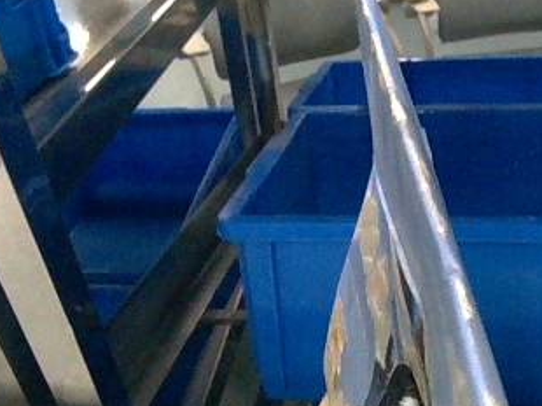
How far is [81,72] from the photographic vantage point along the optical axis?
2.467 ft

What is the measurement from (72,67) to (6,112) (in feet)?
1.15

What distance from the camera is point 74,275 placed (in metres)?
0.52

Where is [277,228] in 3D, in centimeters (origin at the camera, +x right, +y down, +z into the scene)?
(0.5, 1.9, 52.7)

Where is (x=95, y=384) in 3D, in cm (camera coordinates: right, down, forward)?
(-13.1, 13.7, 54.8)

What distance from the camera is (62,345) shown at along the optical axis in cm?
52.6

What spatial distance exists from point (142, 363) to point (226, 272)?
0.21m

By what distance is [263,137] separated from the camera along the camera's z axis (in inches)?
48.65

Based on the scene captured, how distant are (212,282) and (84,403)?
0.32m

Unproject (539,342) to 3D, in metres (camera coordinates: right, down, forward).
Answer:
(0.207, 0.108, 0.525)

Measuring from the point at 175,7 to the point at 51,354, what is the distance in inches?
20.28

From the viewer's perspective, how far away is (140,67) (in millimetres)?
809

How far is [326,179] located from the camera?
2.829 feet

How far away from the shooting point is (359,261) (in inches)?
6.58

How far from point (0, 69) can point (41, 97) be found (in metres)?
0.28

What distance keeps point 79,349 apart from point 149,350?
0.19 meters

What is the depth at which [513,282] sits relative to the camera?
50.7cm

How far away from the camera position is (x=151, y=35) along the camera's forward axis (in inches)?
32.95
